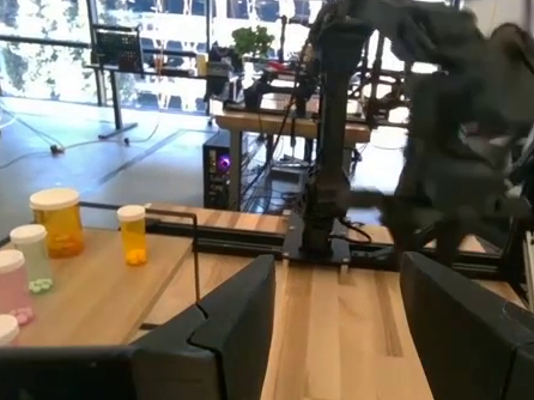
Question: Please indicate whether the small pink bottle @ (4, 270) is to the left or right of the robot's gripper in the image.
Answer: Left.

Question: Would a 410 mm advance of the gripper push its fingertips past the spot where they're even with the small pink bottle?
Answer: Yes.

